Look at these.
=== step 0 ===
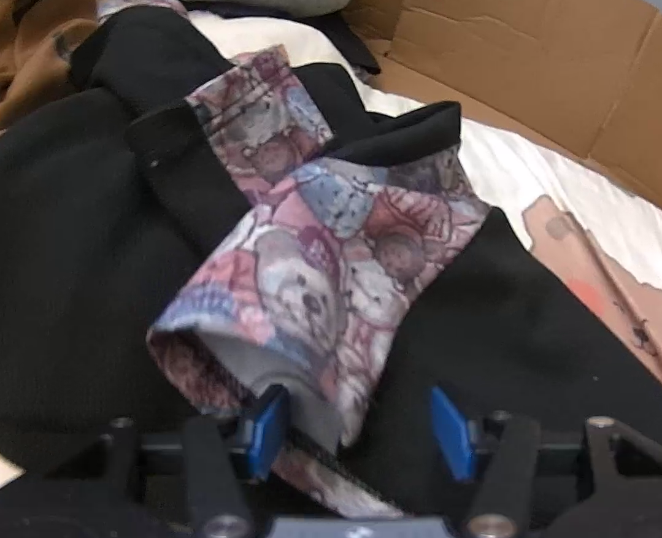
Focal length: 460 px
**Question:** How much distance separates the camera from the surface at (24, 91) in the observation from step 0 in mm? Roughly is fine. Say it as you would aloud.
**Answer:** two hundred thirty-one millimetres

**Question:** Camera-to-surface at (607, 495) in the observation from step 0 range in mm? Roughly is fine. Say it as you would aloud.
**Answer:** fifty-nine millimetres

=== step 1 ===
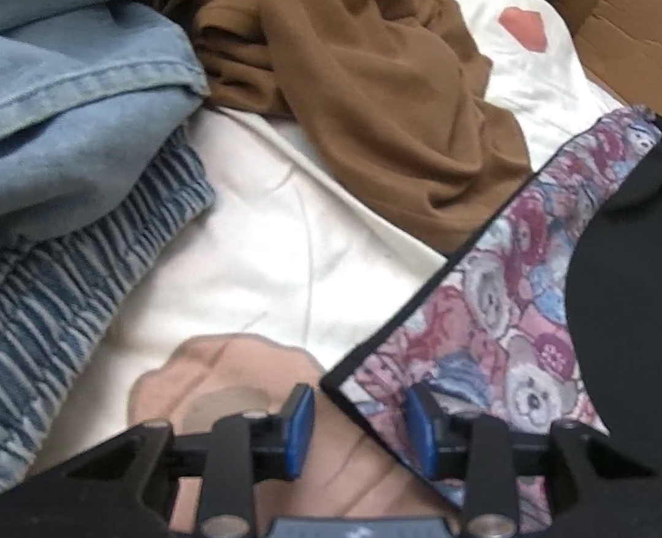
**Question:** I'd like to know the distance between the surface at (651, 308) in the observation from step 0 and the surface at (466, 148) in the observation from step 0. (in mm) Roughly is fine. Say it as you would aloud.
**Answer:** two hundred seventeen millimetres

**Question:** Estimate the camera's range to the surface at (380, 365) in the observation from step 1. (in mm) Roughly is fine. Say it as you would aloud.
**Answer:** one hundred fifty-six millimetres

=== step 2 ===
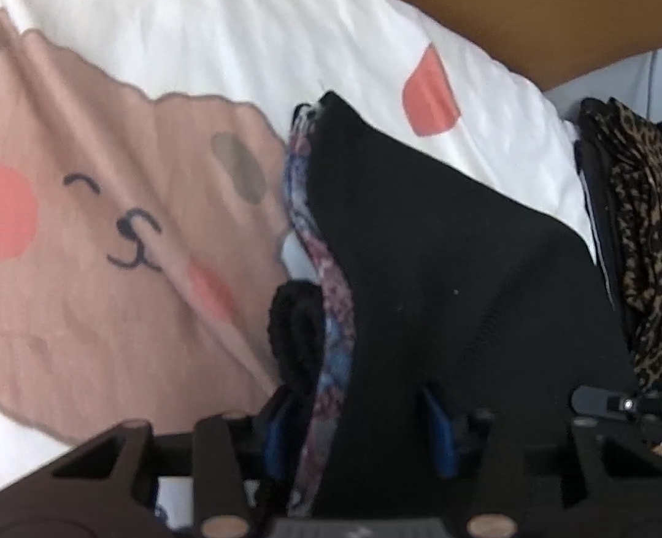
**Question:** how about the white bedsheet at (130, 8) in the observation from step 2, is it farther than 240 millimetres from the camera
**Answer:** no

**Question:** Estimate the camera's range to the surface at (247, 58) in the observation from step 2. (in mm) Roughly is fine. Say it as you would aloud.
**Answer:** one hundred ninety-nine millimetres

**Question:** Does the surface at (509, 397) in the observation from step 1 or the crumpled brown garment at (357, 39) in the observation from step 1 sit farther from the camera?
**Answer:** the crumpled brown garment at (357, 39) in the observation from step 1

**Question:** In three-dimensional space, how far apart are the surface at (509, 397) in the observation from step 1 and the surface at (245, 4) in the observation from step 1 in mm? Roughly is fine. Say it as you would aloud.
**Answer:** two hundred twenty-two millimetres

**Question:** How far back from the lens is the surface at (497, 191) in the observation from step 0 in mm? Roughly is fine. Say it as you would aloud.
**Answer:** three hundred fifty-seven millimetres

